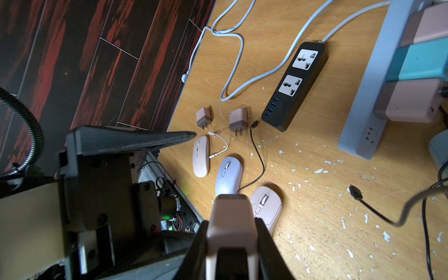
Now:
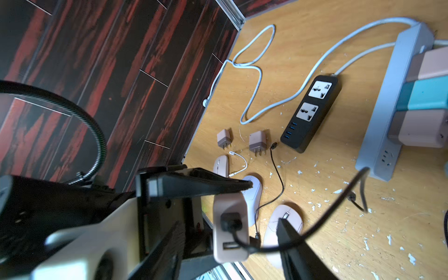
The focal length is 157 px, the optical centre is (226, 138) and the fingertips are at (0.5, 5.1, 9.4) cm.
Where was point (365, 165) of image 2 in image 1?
[348, 143]
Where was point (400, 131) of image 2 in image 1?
[388, 106]
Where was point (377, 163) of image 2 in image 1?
[361, 141]
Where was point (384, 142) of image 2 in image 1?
[369, 118]
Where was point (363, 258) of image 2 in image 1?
[339, 237]
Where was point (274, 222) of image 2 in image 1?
[253, 204]
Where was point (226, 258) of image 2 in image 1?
out of view
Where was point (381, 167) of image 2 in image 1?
[364, 145]
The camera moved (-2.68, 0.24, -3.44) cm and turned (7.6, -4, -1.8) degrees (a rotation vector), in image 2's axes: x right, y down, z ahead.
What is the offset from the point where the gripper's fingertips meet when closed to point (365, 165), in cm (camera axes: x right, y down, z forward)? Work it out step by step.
Match in image 1: (348, 143)
Lens distortion: small
Without the rotation = (348, 143) rotated by (-7.6, 4, 1.8) degrees = (368, 169)
Shift in y = 169 - 165 = 4 px, too small to triangulate
Depth ≈ 22.9 cm
Right of the camera ≈ 20.3 cm
Down from the camera ≈ 3.7 cm
Offset = (right, down, depth) - fingertips = (20.3, 3.7, 22.9) - (0.5, 5.1, 9.4) = (19.8, -1.4, 13.5) cm
Between the fingers? no
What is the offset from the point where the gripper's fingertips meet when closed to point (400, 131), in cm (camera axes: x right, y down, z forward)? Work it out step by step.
Match in image 1: (388, 106)
Lens distortion: small
Without the rotation = (388, 106) rotated by (-7.6, 4, 1.8) degrees = (410, 131)
Shift in x = 410 - 400 = 10 px
Pixels from centre = 410 - 226 = 184 px
Depth = (focal length · move right - pixels from centre · move ahead) / shift = (157 · (-2.68) - 184 · (-3.44)) / 10 = (-420.76 - (-632.96)) / 10 = 212.2 / 10 = 21.2 cm
Right of the camera ≈ 23.6 cm
Down from the camera ≈ -0.8 cm
Offset = (right, down, depth) - fingertips = (23.6, -0.8, 21.2) - (0.5, 5.1, 9.4) = (23.1, -5.9, 11.8) cm
Between the fingers? no
